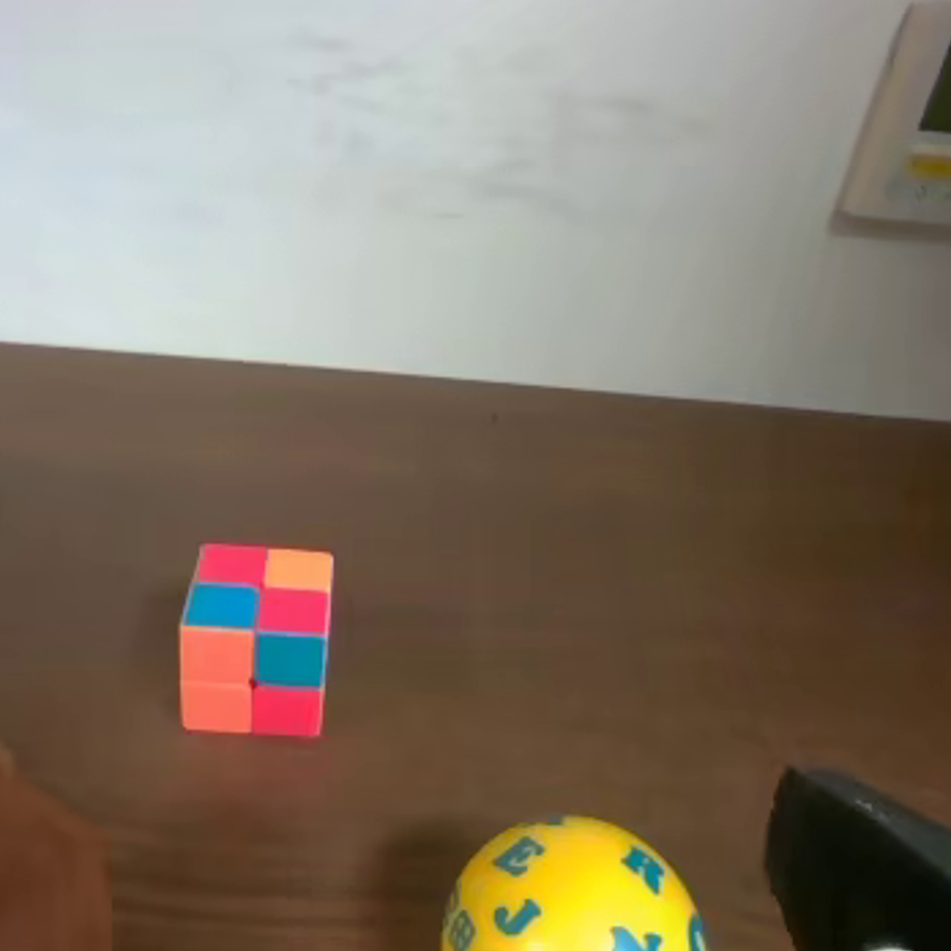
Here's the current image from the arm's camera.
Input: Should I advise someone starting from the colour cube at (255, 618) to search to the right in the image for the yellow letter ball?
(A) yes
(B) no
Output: A
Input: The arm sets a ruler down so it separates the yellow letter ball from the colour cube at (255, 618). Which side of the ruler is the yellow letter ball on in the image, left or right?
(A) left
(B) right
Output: B
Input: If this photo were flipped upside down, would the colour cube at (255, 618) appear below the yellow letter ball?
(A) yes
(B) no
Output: A
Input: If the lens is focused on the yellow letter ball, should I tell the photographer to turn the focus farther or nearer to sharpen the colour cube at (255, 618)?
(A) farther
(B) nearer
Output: A
